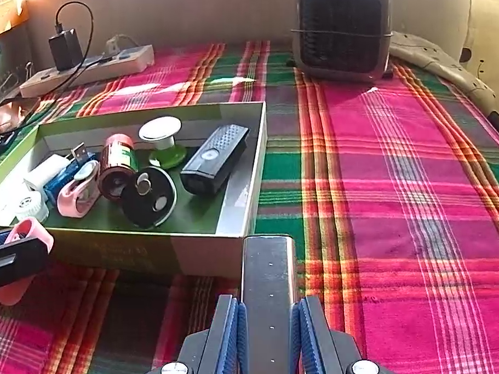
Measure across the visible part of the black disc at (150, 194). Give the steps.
Real size ≈ 4.2 cm
Endpoints: (133, 224), (165, 171)
Size in pixels = √((165 − 133)² + (224 − 171)²) = 62 px
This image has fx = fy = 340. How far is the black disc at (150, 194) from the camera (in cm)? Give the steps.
Distance from the camera = focal length × real size / size in pixels = 340 × 4.2 / 62 = 23.0 cm
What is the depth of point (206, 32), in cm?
54.2
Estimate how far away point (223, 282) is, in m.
0.187
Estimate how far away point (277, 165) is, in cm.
26.3
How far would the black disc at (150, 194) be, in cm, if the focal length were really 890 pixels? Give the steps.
Distance from the camera = focal length × real size / size in pixels = 890 × 4.2 / 62 = 60.3 cm
